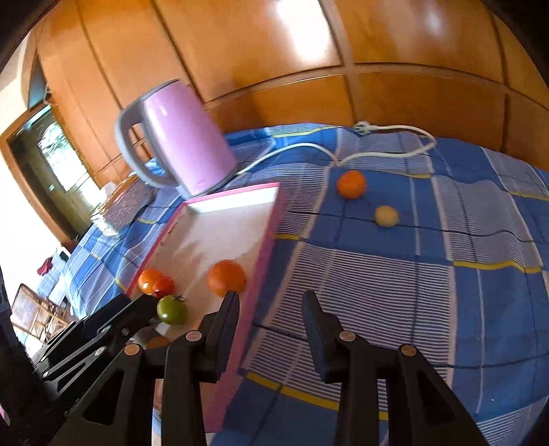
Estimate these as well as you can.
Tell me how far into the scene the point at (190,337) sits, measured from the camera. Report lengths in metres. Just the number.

0.074

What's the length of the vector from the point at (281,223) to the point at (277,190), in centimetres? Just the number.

4.4

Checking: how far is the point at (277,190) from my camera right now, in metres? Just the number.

0.273

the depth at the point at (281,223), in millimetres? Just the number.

274

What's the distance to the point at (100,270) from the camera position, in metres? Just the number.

0.382

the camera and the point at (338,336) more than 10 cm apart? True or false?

false

